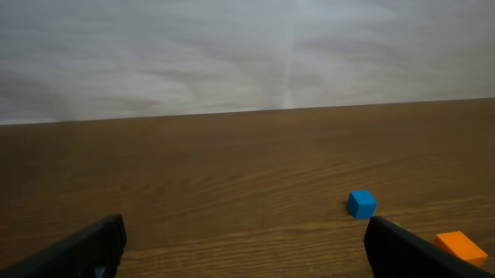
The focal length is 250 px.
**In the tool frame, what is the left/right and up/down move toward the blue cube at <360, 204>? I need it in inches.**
right: 5.8 inches, down: 6.1 inches

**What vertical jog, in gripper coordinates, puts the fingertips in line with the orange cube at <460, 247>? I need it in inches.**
down: 4.3 inches

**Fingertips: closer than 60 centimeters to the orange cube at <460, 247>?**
yep

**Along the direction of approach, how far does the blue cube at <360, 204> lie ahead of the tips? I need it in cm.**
20.3 centimeters

